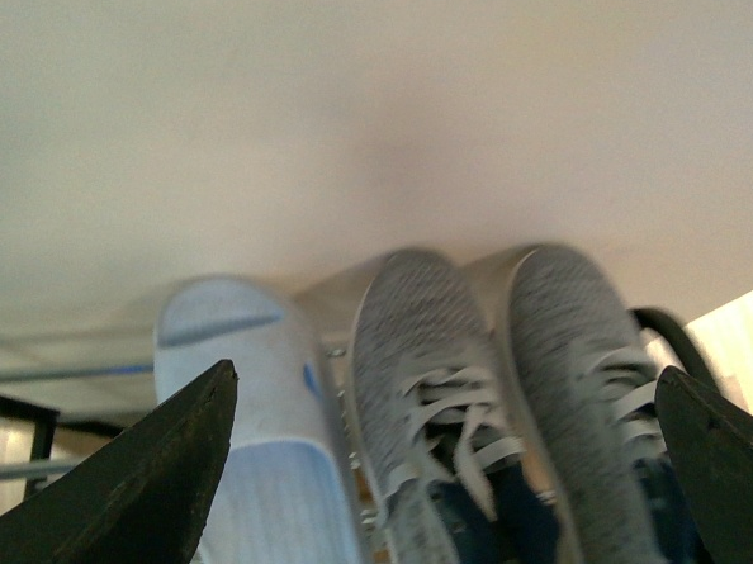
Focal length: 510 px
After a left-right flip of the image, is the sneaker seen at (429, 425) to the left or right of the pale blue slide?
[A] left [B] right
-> [A]
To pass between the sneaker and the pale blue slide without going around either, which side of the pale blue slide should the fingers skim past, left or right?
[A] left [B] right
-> [B]
